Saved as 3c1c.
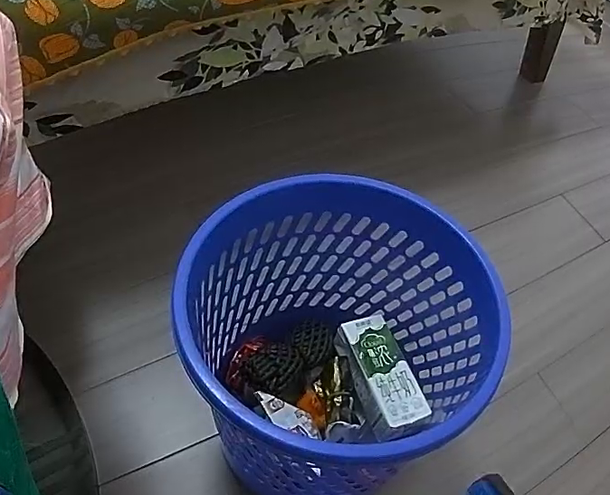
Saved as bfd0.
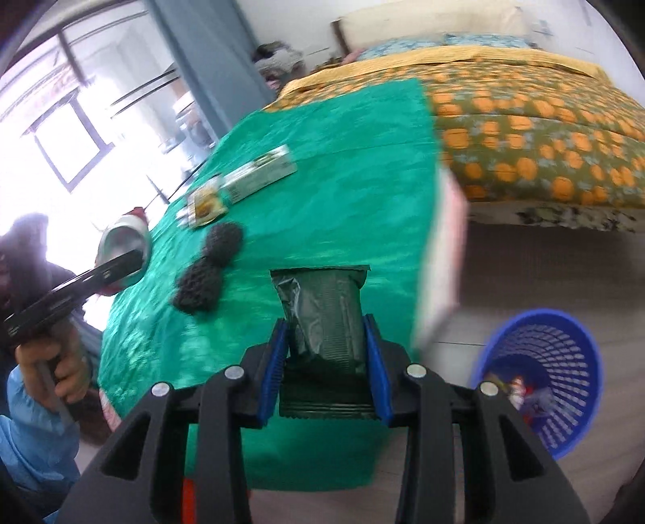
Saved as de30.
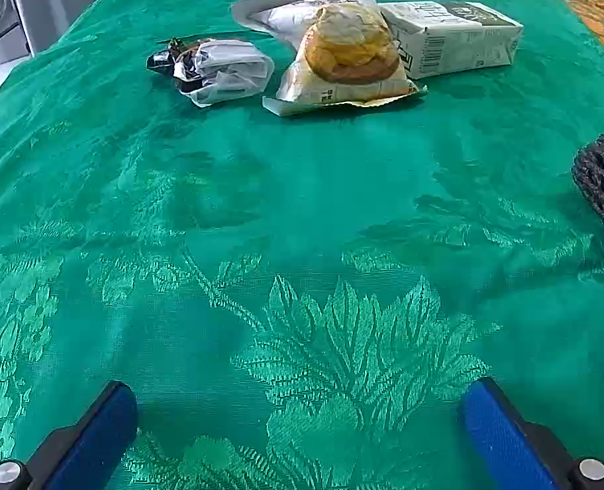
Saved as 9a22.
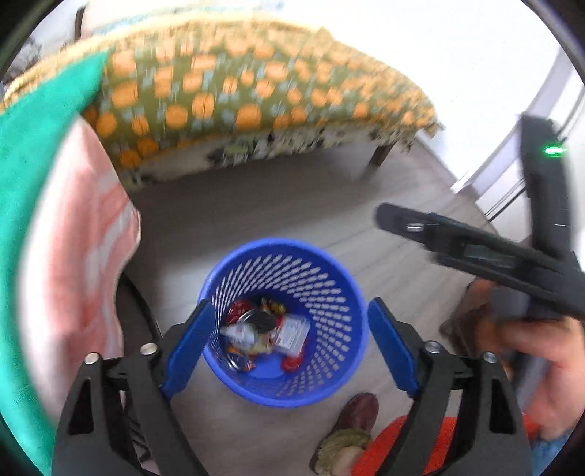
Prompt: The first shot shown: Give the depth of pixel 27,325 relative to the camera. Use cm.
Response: roughly 64.5 centimetres

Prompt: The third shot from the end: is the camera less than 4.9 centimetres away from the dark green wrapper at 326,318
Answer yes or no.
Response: no

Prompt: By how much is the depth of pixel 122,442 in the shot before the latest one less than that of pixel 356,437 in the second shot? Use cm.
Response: 3.9 centimetres

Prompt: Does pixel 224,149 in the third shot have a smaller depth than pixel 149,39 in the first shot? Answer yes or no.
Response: yes

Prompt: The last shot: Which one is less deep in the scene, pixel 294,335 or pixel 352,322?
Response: pixel 352,322

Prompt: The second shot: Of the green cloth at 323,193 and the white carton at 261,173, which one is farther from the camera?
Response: the white carton

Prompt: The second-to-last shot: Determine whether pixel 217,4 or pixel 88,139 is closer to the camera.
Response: pixel 88,139

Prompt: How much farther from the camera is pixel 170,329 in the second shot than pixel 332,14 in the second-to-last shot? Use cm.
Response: 6.4 centimetres

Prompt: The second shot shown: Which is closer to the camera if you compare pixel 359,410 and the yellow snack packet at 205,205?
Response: pixel 359,410

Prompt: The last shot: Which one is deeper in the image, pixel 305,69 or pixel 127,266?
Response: pixel 127,266

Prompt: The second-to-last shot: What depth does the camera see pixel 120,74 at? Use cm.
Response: roughly 25.5 centimetres

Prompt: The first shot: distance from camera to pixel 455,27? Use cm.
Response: roughly 87.4 centimetres

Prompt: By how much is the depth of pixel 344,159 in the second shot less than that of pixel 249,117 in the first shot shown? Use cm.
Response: 58.8 centimetres

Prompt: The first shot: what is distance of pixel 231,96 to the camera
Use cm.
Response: roughly 98.3 centimetres

